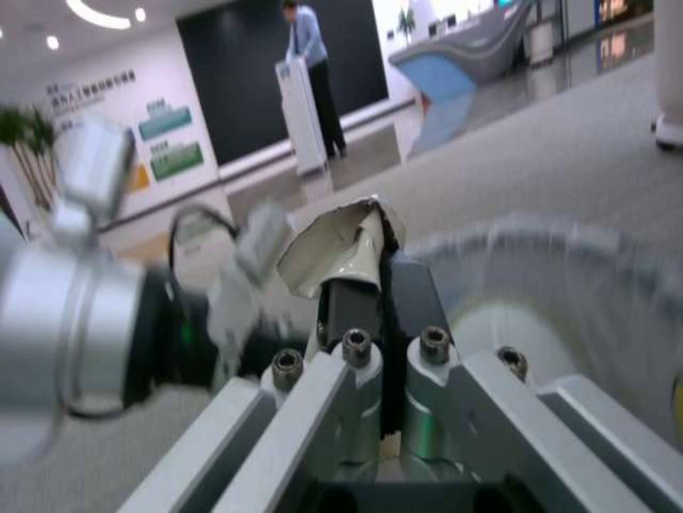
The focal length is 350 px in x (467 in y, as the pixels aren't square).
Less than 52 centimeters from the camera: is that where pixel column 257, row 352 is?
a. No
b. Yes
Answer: b. Yes
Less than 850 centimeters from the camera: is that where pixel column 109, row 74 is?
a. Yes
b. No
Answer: a. Yes
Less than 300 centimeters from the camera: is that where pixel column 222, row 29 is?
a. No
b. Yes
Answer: a. No
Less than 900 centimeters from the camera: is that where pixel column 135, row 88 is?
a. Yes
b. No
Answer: a. Yes
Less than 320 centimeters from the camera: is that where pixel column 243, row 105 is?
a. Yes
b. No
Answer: b. No
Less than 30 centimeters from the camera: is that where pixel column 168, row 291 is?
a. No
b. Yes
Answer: b. Yes
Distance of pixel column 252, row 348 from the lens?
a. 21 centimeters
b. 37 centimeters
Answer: a. 21 centimeters
